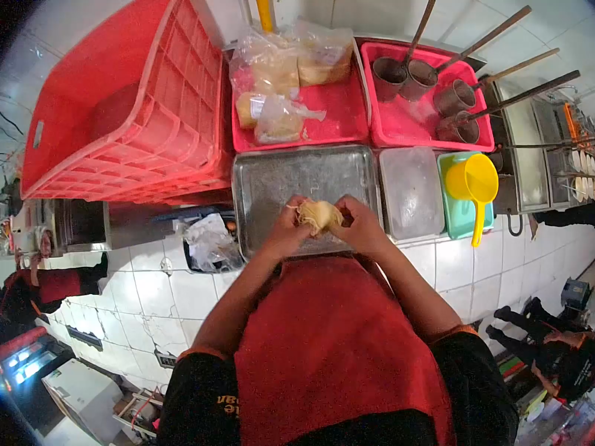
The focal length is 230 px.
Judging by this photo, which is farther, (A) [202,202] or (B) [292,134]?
(A) [202,202]

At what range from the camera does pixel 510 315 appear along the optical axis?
147.9 cm

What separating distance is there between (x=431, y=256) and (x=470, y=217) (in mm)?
954

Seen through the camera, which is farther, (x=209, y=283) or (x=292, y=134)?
(x=209, y=283)

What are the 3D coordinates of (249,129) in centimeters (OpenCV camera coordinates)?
(-13.1, -24.8, 56.9)

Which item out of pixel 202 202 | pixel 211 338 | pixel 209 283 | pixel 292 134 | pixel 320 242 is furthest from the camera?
pixel 209 283

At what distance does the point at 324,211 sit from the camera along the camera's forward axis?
0.436 m

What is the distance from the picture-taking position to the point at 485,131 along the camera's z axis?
1.521 ft

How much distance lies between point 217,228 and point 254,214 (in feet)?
1.616

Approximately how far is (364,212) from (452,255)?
146.8 cm

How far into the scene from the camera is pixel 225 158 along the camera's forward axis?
626mm

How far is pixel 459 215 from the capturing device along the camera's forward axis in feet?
1.917

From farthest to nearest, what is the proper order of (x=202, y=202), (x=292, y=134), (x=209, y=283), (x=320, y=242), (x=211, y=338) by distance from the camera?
(x=209, y=283) → (x=202, y=202) → (x=320, y=242) → (x=292, y=134) → (x=211, y=338)

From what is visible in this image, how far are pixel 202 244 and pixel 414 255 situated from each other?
1311mm

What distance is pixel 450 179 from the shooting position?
56.9 cm

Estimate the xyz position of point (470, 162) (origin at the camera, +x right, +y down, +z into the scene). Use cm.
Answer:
(47.4, -17.1, 48.5)

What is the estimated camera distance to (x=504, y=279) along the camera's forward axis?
143.6 centimetres

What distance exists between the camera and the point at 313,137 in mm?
604

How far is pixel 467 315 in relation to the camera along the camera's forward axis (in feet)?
4.903

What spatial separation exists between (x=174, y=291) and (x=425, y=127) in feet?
5.943

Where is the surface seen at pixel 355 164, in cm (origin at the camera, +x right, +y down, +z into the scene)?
(15.7, -16.2, 60.1)

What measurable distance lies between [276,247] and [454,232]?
52.2cm
